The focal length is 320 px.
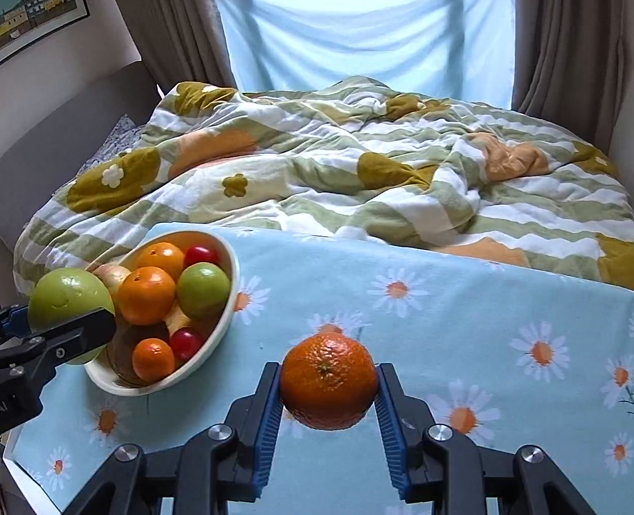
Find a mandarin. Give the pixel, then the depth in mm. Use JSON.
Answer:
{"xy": [329, 388], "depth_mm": 97}

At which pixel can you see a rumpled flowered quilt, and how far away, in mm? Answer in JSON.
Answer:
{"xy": [352, 170], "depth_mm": 690}

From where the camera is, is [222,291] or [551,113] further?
[551,113]

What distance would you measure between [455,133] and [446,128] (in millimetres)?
44

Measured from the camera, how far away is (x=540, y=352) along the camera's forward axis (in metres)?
0.213

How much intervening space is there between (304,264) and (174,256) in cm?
13.7

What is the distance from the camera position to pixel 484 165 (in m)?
0.647

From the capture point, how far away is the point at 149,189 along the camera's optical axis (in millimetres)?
829

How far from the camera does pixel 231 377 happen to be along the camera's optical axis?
250 mm

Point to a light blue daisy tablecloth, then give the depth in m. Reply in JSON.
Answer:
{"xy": [480, 334], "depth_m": 0.238}

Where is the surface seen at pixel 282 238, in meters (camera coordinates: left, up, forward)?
(0.039, 0.021, 0.357)

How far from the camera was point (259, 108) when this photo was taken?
0.839 m

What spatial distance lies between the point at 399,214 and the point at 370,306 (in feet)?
0.922

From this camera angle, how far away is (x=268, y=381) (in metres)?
0.100

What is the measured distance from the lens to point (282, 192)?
28.52 inches

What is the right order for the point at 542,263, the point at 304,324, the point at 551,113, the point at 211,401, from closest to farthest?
1. the point at 211,401
2. the point at 304,324
3. the point at 542,263
4. the point at 551,113

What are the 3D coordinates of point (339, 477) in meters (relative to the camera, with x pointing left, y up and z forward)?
(-0.015, -0.153, 0.182)

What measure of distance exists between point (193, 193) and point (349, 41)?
1021mm

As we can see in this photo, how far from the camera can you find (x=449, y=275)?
28.4 cm

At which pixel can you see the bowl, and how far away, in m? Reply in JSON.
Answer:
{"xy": [223, 323], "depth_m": 0.246}

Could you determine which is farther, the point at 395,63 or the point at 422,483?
the point at 395,63
